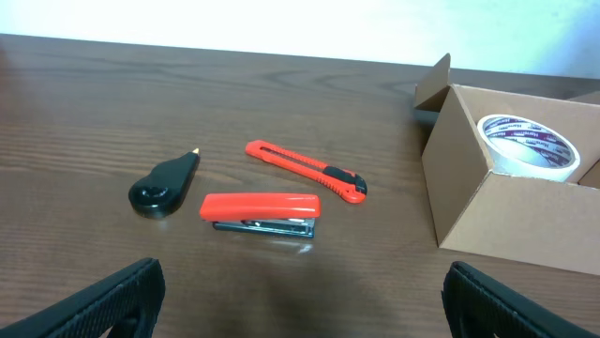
The longest visible dimension of the red stapler @ [257, 212] is 99 millimetres.
Taking depth into account, the red stapler @ [257, 212] and the roll @ [532, 151] are 263 millimetres apart.
In this photo, of the red box cutter @ [342, 181] and the red stapler @ [257, 212], the one closer to the camera is the red stapler.
